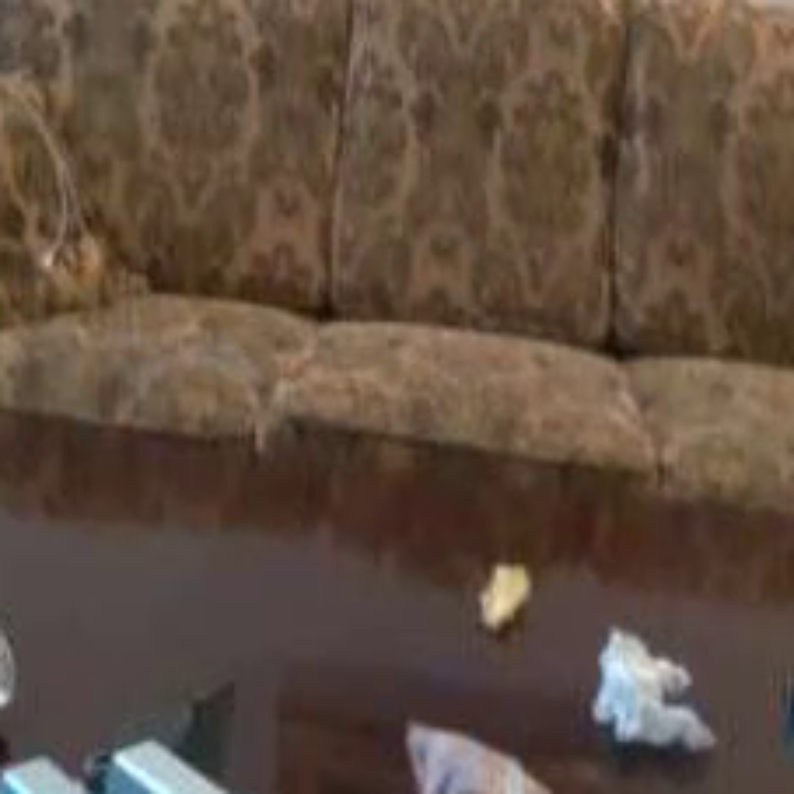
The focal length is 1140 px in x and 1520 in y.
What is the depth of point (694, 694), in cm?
78.1
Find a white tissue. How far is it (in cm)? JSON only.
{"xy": [645, 687], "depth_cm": 73.8}
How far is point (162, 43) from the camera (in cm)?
212.1
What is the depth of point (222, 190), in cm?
210.1
